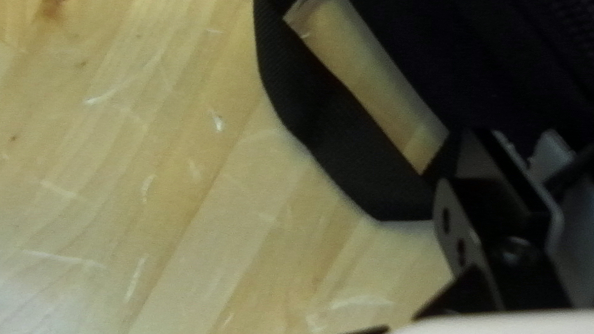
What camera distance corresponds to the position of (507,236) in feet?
0.409

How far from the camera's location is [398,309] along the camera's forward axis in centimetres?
25.9

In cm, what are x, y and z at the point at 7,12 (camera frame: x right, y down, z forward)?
(-10.3, -5.5, 22.5)

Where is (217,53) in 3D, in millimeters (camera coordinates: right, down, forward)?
(-29, -41, 233)

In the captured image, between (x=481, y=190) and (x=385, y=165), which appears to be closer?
(x=481, y=190)

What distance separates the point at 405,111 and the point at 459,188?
3.89 inches

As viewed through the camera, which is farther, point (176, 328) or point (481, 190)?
point (176, 328)

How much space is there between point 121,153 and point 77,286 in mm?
56

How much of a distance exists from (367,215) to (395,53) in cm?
6.4

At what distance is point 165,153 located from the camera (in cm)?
23.9

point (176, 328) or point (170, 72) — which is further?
point (176, 328)

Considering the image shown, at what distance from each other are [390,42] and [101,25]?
10.2cm

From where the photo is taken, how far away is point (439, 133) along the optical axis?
244 mm

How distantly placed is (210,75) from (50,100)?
59 millimetres

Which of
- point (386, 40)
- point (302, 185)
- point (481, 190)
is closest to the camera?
point (481, 190)

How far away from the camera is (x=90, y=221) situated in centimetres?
24.3

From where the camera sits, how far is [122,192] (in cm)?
24.1

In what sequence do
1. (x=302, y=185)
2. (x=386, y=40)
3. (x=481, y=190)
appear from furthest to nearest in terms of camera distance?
(x=302, y=185), (x=386, y=40), (x=481, y=190)

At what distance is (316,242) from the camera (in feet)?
0.822

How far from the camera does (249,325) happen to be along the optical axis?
0.256 meters

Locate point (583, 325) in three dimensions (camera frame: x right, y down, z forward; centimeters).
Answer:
(3.5, 1.9, 8.1)

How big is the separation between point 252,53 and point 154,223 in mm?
75

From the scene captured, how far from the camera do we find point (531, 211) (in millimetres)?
126
